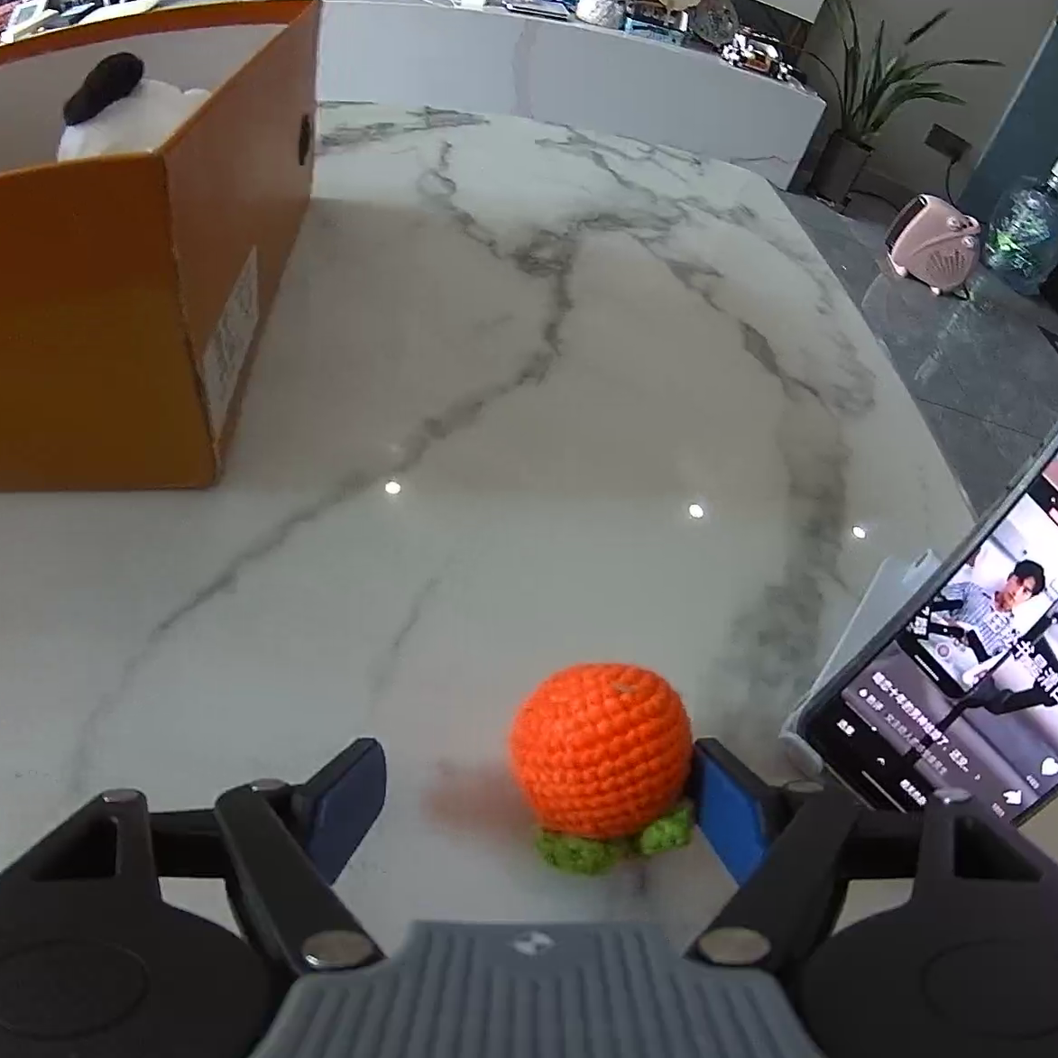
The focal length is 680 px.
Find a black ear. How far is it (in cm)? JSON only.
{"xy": [115, 88], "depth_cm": 17.5}
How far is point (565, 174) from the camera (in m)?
0.378
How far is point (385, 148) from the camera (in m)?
0.356
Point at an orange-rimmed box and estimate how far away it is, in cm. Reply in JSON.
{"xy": [35, 324], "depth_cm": 12.9}
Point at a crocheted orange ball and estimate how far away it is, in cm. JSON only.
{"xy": [602, 735], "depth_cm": 12.5}
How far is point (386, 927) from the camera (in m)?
0.149
